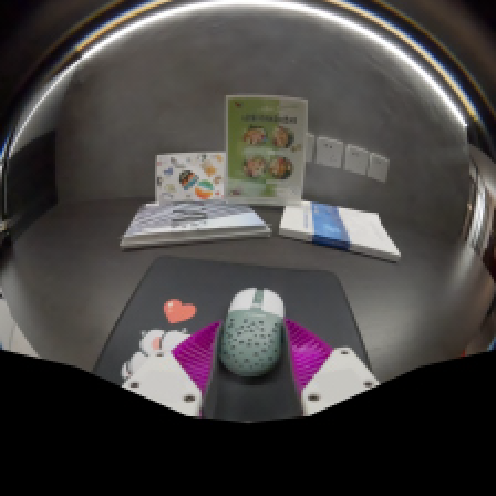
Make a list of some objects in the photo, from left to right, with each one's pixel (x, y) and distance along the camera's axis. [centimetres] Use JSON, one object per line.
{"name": "striped book", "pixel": [167, 224], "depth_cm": 37.4}
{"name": "white patterned card", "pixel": [198, 176], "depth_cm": 51.9}
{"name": "green food menu", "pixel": [264, 136], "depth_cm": 43.2}
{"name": "black mouse pad", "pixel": [315, 300], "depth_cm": 24.3}
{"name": "white wall socket", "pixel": [328, 151], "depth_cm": 50.5}
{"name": "white wall socket", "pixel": [357, 160], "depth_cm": 51.1}
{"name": "white and blue book", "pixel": [364, 233], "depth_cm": 40.7}
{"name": "white wall socket", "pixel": [379, 167], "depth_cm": 51.3}

